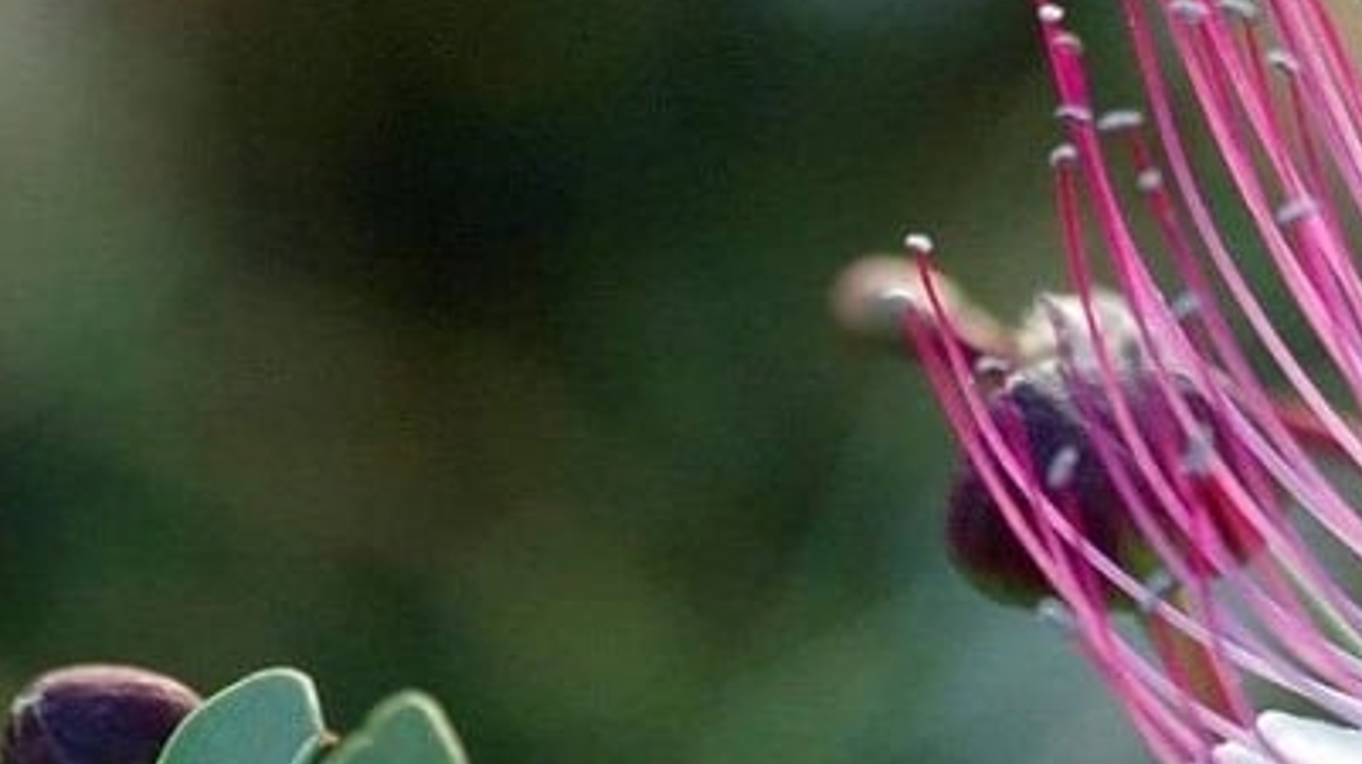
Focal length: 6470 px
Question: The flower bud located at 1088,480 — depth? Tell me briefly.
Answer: The distance between the lens and the flower bud located at 1088,480 is 30.2 cm.

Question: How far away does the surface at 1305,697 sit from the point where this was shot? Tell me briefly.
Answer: The distance from the camera to the surface at 1305,697 is 29.8 cm.

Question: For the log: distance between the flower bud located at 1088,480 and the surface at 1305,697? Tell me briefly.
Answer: The distance from the flower bud located at 1088,480 to the surface at 1305,697 is 1.5 cm.

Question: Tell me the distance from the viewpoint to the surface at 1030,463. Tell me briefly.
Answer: Looking through the camera, the surface at 1030,463 is about 30.3 cm away.

